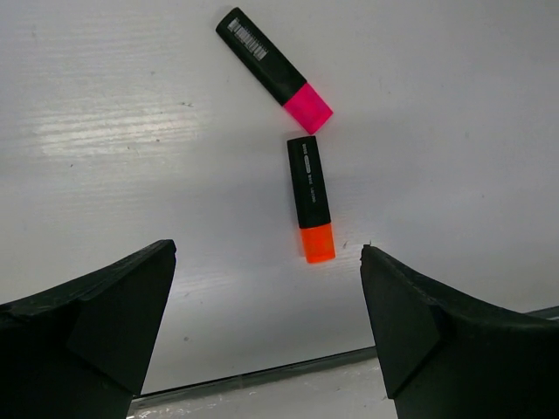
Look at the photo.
- The pink-capped highlighter near (255, 50) — how long is it?
- 4.0in
- Can u tell how long the orange-capped highlighter near (309, 189) is
- 4.0in
- How wide must the gripper open to fit around the pink cap?
- 1.2in
- What's the depth of the pink cap in this frame?
- 10.2in
- is the pink-capped highlighter near (255, 50) thinner than 0.5in across
- no
- Need depth of the orange-capped highlighter near (309, 189) from the camera.
- 10.8in
- Please tell me the depth of the pink-capped highlighter near (255, 50) as seen from the camera.
- 9.7in
- What width must the gripper clear to close on the orange-capped highlighter near (309, 189)?
- 1.0in
